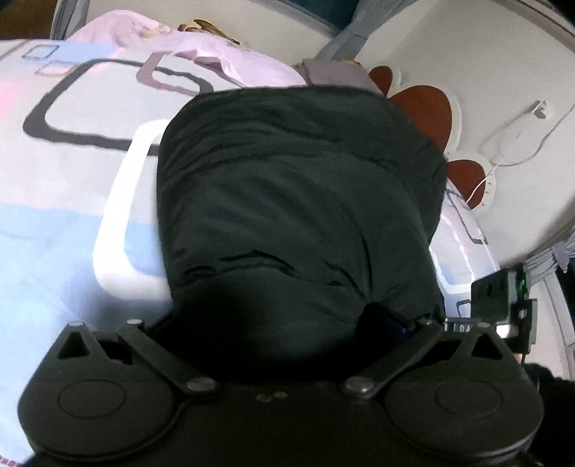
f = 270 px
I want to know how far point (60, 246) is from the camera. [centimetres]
Roughly 15.5 cm from the viewpoint.

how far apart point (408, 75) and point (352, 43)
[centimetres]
approx 45.2 cm

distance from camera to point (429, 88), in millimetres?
Depth: 1283 mm.

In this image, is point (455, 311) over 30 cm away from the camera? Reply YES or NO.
YES

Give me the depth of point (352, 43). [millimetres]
Around 1459 mm.

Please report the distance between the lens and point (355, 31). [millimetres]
I'd estimate 1378 mm.

